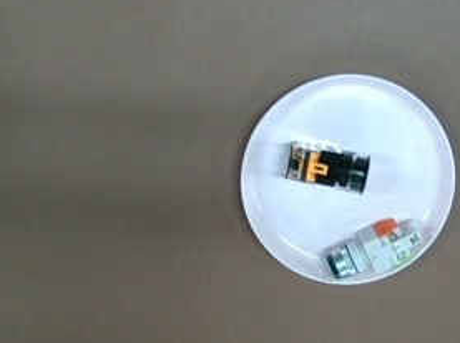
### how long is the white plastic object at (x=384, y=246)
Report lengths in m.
0.085 metres

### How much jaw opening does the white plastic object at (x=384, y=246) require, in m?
0.042 metres

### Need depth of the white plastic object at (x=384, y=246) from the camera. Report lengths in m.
0.543 metres

